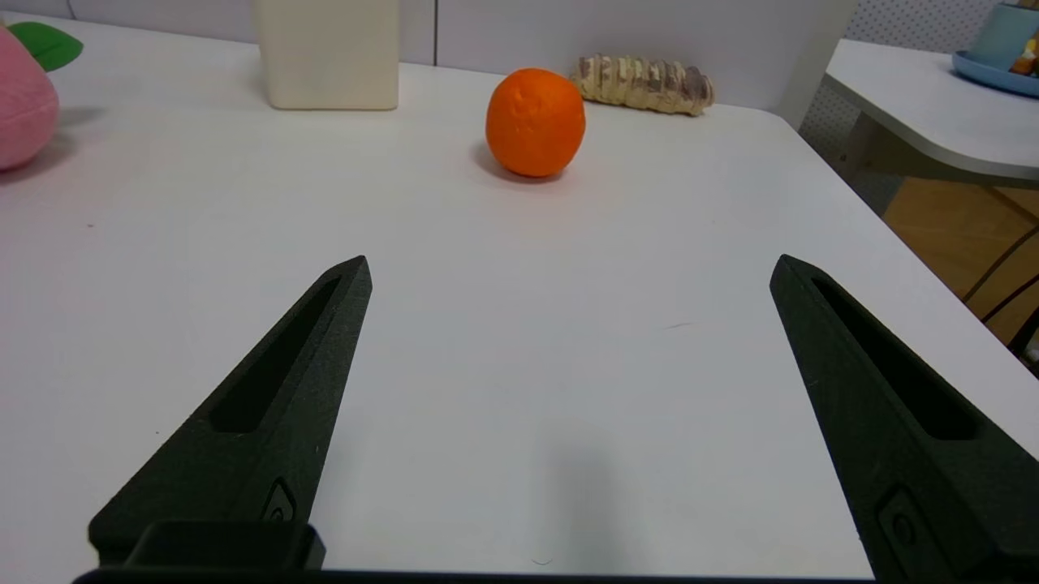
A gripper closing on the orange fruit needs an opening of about 7 cm.
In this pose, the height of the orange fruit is 7 cm.
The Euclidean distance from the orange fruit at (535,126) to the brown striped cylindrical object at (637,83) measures 23 cm.
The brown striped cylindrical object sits 54 cm from the camera.
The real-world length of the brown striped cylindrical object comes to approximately 15 cm.
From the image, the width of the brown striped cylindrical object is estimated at 5 cm.
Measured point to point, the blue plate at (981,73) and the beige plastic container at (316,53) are 100 cm apart.
